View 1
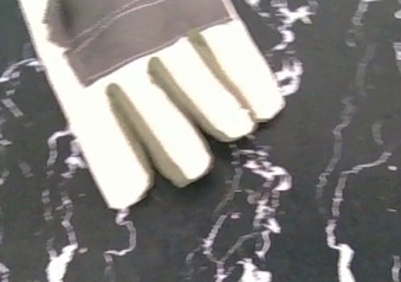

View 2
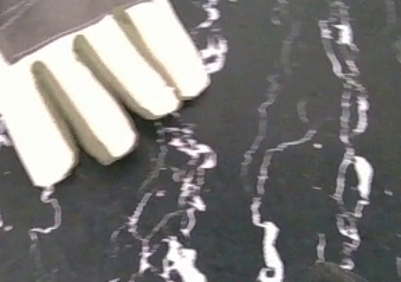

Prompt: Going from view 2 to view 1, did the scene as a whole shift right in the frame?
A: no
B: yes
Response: B

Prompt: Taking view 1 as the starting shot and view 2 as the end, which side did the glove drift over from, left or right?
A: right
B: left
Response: A

